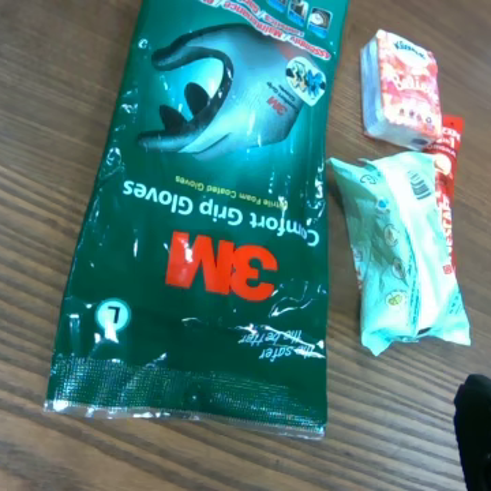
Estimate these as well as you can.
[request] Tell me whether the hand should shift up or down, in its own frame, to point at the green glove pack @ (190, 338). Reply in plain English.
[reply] For pointing at the green glove pack @ (190, 338), the required vertical shift in the gripper's frame is down.
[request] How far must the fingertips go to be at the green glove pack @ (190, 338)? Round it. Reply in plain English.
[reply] The fingertips are 0.12m from the green glove pack @ (190, 338).
